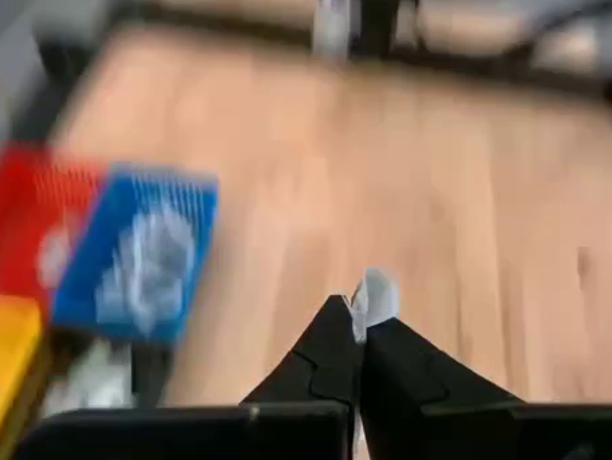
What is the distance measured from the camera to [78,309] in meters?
0.377

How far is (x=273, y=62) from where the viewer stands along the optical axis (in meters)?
0.607

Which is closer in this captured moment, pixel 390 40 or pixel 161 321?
pixel 161 321

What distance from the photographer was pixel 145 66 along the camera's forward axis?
1.920 ft

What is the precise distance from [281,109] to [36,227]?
0.315 m

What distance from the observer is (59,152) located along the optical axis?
504 mm

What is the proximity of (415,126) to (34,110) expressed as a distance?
0.482 metres

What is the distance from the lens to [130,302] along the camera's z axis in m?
0.396

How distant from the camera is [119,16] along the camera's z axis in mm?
608

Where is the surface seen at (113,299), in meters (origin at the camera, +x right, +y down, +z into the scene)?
(-0.177, 0.064, 0.397)

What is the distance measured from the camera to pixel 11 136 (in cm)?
51.5

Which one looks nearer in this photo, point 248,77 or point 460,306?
point 460,306

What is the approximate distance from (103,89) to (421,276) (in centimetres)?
45.9

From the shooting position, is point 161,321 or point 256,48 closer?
point 161,321

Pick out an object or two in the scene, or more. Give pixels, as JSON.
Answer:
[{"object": "small white packet", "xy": [374, 297]}]

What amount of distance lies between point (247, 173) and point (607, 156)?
0.469 m

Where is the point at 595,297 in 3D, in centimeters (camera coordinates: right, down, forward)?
(31.2, 7.2, 46.2)

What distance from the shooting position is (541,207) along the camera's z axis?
0.516 meters
